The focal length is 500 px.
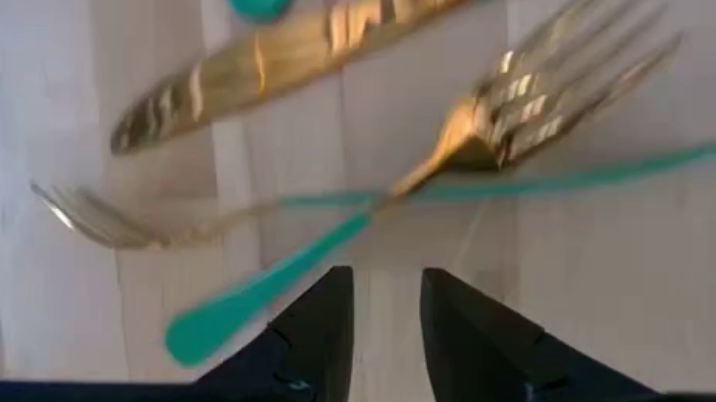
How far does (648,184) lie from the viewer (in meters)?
0.128

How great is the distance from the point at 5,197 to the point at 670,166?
22.8cm

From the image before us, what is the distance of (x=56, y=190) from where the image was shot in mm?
183

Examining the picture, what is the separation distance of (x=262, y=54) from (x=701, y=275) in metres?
0.132

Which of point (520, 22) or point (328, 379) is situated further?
point (520, 22)

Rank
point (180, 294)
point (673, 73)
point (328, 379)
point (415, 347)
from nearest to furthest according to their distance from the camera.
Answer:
point (328, 379) < point (673, 73) < point (415, 347) < point (180, 294)

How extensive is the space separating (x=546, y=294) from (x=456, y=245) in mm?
27

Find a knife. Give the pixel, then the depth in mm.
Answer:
(322, 39), 147 mm

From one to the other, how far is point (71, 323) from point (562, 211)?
17.9 cm

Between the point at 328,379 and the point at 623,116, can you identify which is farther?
the point at 623,116

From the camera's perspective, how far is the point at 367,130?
0.146 meters

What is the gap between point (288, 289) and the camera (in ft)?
0.516

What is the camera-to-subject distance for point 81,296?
18.4 cm

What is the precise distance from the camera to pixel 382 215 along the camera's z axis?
147 mm

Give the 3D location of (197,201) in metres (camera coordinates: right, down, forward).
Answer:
(-0.054, 0.000, 0.165)

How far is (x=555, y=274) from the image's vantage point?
13.6 centimetres

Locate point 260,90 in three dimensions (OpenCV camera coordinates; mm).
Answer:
(-30, -34, 154)

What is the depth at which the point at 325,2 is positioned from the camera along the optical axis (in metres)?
0.147
